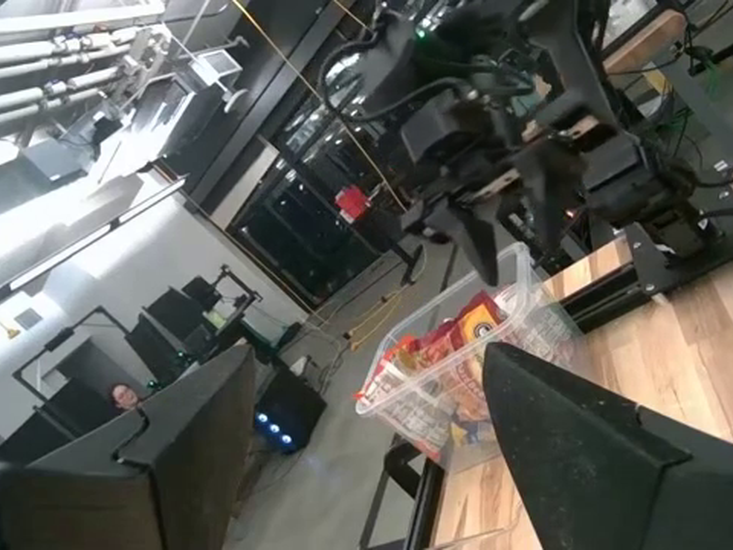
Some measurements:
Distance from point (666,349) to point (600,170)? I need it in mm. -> Around 199 mm, point to point.
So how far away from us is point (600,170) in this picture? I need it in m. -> Estimated at 0.550 m.
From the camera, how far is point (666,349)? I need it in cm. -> That's 53.0 cm.
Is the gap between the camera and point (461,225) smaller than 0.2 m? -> Nope
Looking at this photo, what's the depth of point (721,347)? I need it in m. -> 0.481 m from the camera.
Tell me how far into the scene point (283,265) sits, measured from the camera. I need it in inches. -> The depth is 203.3 in.
